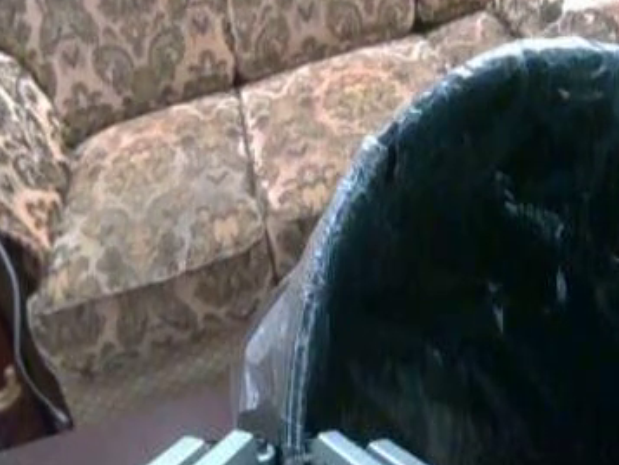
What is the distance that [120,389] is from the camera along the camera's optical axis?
1243 mm

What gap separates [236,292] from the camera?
119.8 centimetres

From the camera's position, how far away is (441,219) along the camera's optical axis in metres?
0.288

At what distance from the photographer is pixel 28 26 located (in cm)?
147.4

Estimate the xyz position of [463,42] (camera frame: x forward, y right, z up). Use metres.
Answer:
(1.589, 0.414, 0.389)

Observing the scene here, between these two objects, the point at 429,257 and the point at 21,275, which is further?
the point at 21,275

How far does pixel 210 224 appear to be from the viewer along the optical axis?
1.190m

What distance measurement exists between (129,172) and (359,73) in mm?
636

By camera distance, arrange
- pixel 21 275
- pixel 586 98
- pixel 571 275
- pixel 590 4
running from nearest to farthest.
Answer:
pixel 586 98 < pixel 571 275 < pixel 21 275 < pixel 590 4

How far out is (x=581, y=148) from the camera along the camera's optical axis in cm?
28.9

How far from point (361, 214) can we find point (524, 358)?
139 millimetres

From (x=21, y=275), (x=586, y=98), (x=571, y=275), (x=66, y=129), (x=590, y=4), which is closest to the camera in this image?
(x=586, y=98)

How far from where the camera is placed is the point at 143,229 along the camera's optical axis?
119.3 cm

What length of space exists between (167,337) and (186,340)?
0.139 feet

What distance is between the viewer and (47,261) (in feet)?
3.877

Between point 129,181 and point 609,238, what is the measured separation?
119.3 cm

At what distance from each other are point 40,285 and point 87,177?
30.9 centimetres

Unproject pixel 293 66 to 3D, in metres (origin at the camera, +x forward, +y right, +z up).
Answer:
(1.632, -0.050, 0.360)

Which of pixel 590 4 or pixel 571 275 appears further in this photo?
pixel 590 4

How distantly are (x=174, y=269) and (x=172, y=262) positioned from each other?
0.013m

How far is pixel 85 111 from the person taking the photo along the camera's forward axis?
1549 millimetres

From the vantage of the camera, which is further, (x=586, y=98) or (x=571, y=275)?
(x=571, y=275)

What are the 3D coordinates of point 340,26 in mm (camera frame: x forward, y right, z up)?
(1631, 84, 442)
